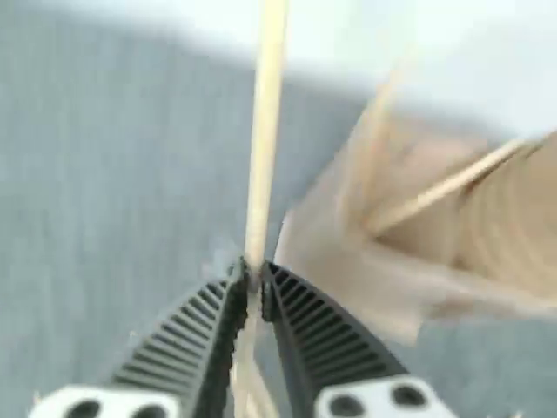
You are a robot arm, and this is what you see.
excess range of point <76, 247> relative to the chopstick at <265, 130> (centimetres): 19.5
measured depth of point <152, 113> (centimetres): 34.1
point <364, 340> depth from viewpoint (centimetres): 8.9
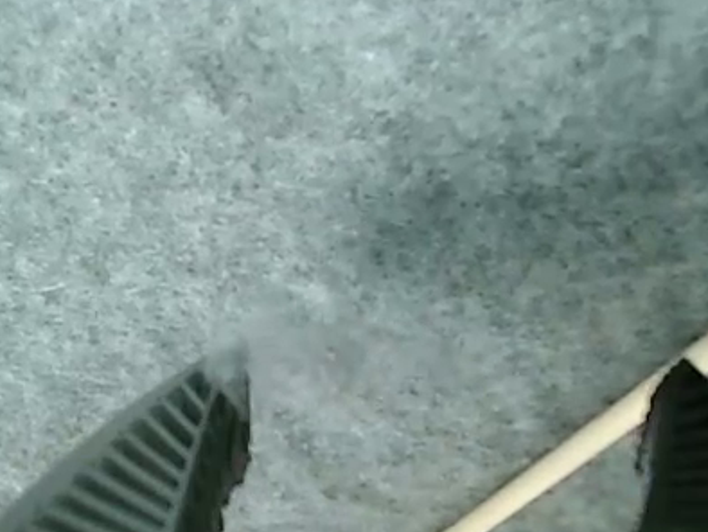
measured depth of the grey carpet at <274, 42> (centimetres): 12.0
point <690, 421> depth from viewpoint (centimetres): 10.0
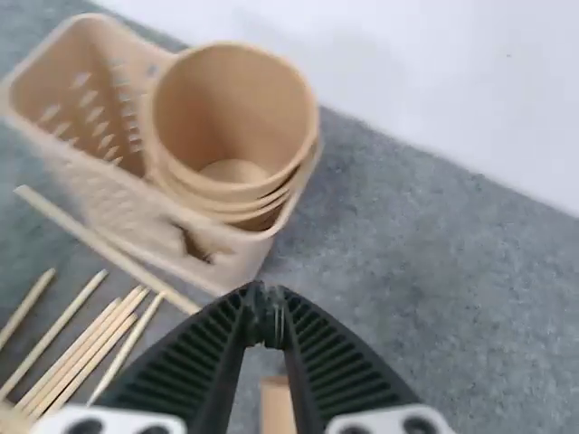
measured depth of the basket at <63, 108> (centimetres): 22.7
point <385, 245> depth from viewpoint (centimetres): 37.0
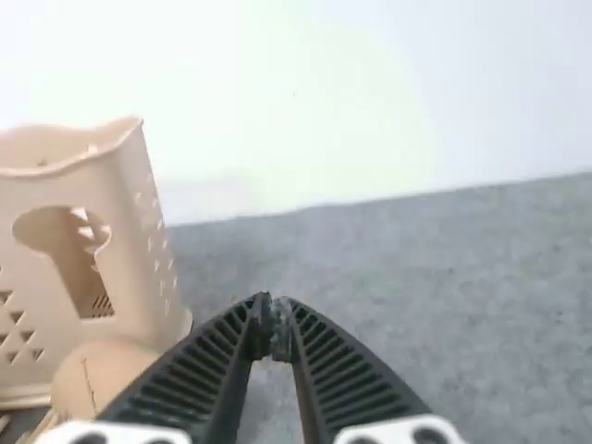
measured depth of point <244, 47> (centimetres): 39.3
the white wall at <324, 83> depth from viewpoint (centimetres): 41.9
